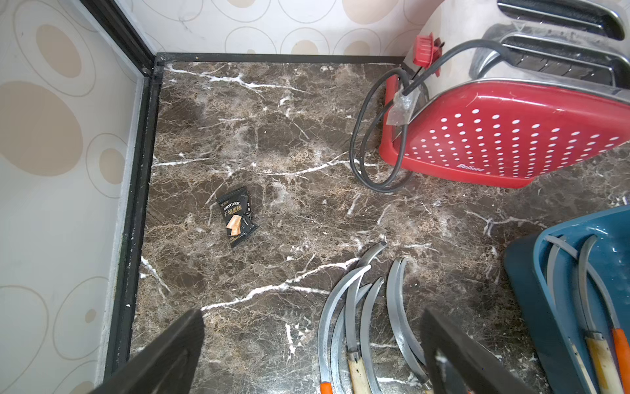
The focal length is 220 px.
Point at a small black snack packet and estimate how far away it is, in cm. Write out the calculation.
Location: (233, 203)
Opposite edges: (230, 192), (245, 239)
Span in pixels = sqrt((245 - 230)**2 + (239 - 192)**2) = 49 px
True span ~ 7.6 cm
Distance = focal length * true span / span in pixels = 220 * 7.6 / 49 = 34.1 cm
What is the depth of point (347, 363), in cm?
32.7
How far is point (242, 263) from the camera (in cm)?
34.9
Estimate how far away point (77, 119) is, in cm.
32.5
